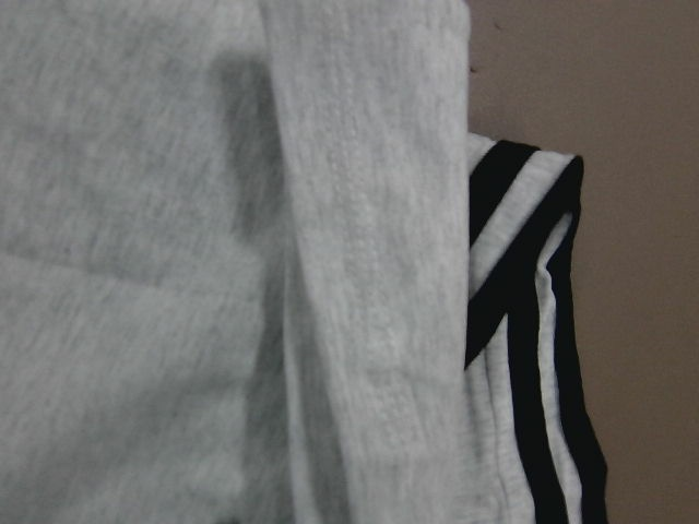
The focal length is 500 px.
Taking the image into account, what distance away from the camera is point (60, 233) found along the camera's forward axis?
12.8cm

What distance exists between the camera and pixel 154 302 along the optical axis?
0.441 ft

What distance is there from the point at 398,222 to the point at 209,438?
0.261ft

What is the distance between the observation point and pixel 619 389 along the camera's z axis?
187mm

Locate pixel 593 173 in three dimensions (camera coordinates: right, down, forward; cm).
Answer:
(9.2, -3.3, 19.1)

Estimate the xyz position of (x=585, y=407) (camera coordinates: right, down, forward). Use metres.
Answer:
(0.084, 0.053, 0.181)

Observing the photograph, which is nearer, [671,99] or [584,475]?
[584,475]

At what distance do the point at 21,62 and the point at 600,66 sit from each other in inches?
7.64

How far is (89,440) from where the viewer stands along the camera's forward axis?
0.412 ft

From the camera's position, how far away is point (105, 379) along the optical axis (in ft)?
0.42

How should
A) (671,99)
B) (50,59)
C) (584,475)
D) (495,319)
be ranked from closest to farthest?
(50,59)
(495,319)
(584,475)
(671,99)

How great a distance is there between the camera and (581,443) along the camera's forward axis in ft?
0.57

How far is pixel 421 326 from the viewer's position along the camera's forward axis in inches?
5.69

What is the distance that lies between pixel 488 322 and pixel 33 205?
127 millimetres

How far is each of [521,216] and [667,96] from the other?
0.354ft

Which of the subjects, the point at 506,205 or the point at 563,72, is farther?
the point at 563,72

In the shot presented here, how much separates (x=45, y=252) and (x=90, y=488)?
0.06m

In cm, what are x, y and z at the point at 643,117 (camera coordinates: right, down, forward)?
(11.7, -5.7, 20.1)

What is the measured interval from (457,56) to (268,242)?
0.08m

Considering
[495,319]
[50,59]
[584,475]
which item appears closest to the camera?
[50,59]

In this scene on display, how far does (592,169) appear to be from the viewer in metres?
0.19

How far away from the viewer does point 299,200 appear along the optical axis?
0.469 ft

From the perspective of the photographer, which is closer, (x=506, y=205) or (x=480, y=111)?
(x=506, y=205)
